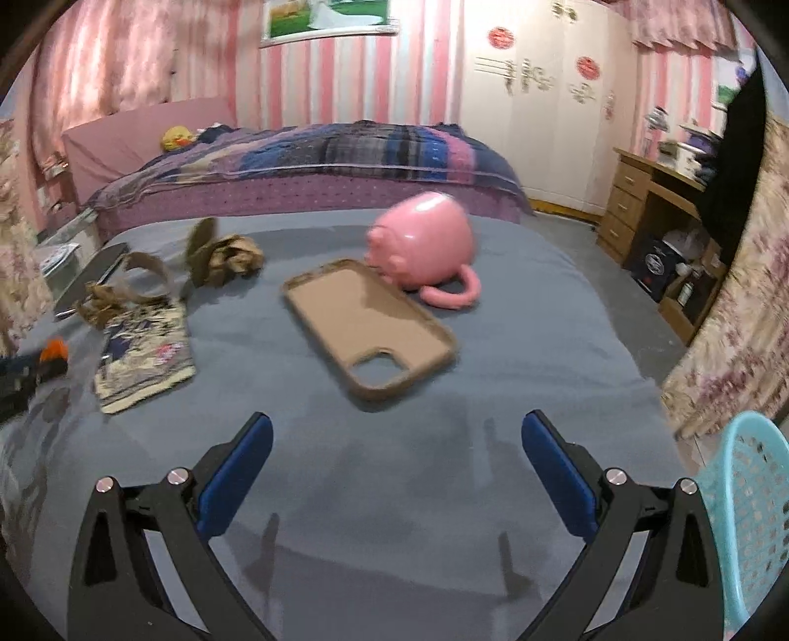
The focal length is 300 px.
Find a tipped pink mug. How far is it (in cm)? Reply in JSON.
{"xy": [424, 247], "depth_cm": 22.7}
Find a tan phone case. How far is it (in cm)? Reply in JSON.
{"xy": [370, 326], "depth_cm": 21.8}
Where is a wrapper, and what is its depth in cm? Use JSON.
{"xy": [143, 353], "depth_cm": 17.4}
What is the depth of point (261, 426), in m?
0.097
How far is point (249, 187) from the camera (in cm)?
93.6
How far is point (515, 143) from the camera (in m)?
1.905
